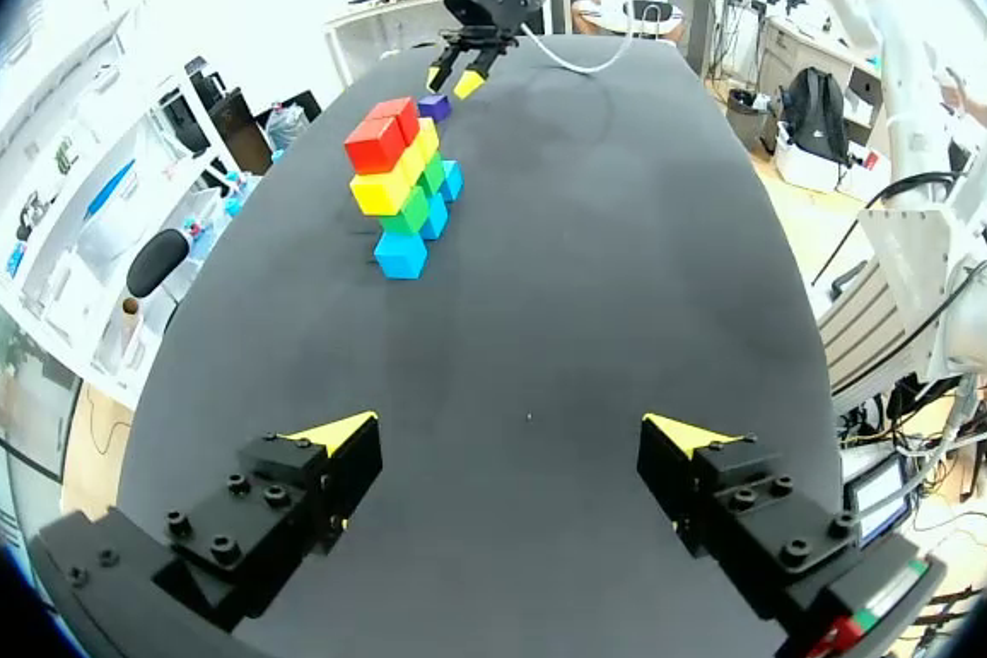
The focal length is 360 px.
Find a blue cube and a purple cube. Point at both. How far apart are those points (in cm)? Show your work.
Blue cube: pixel (398, 253), depth ≈ 27.1 cm
Purple cube: pixel (432, 108), depth ≈ 43.0 cm
Gap in the image plane ≈ 21.3 cm
Depth gap = 43.0 − 27.1 = 15.9 cm
Straight-line distance = √(gap in the image plane² + depth gap²) = √(21.3² + 15.9²) = 26.6 cm
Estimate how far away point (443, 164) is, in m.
0.312
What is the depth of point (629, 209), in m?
0.313
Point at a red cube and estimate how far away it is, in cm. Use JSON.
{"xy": [376, 142], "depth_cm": 21.6}
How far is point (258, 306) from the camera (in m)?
0.298
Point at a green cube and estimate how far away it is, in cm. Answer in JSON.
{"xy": [410, 219], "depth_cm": 26.9}
